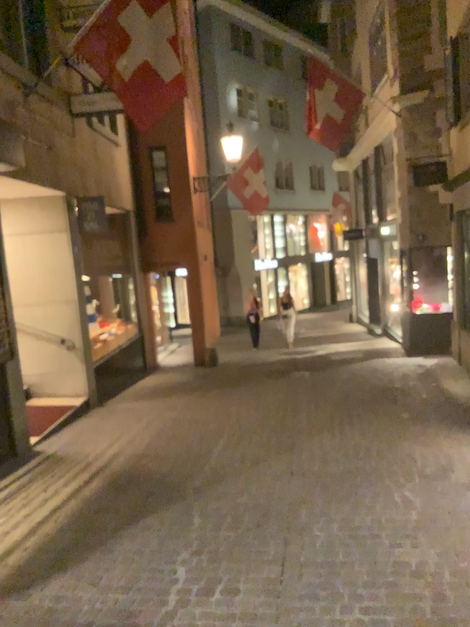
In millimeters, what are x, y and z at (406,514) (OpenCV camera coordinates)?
(1147, 1381, 3516)

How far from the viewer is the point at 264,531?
3410 mm

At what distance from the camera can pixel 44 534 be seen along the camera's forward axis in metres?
3.57

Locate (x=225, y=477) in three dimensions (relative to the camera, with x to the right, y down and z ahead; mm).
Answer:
(-74, 1446, 4473)

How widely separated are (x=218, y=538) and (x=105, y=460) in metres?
1.96

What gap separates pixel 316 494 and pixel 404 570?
1144 mm

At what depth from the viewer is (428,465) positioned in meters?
4.37

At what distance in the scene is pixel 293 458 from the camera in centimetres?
485

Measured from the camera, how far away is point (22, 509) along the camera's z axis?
13.1 ft

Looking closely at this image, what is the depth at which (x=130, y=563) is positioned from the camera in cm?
311

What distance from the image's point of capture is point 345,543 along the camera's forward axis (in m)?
3.17

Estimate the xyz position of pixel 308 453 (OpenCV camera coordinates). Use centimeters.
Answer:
(70, 137, 495)

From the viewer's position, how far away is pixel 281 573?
9.50 ft

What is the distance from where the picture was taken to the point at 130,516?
12.4ft
